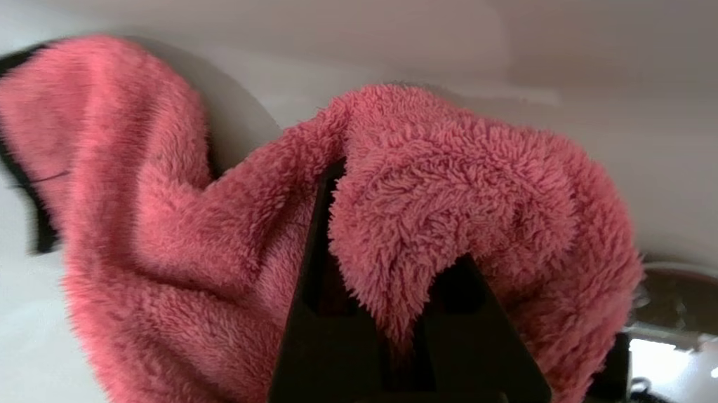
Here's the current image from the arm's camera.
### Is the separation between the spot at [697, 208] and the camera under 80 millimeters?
No.

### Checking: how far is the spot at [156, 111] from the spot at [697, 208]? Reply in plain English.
Around 156 millimeters.

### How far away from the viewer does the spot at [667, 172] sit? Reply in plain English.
About 130 millimeters.

